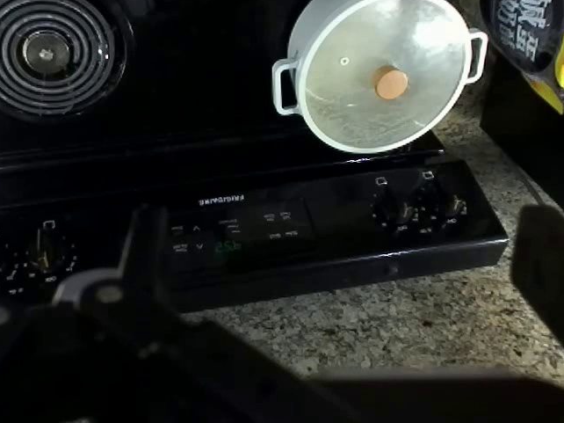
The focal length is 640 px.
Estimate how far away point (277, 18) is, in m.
0.89
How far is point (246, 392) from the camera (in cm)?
8.3
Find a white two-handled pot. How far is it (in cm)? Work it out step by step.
Location: (386, 52)
Endpoints: (299, 16), (448, 111)
Apparent span = √((448 - 299)² + (111 - 16)²) = 177 px
True span ≈ 24.3 cm
Distance = focal length · true span / apparent span = 640 · 24.3 / 177 = 87.9 cm
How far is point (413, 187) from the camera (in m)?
0.97
